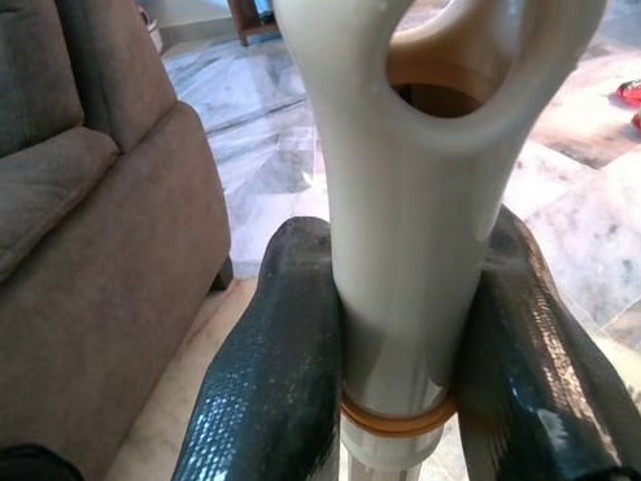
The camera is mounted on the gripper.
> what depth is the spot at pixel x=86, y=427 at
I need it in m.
0.822 m
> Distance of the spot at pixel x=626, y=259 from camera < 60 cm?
Nope
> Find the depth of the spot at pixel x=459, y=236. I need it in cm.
6.3 cm
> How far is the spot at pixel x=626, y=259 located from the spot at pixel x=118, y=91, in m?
1.011 m
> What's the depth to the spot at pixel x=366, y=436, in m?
0.096 m
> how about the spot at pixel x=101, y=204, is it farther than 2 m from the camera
Nope
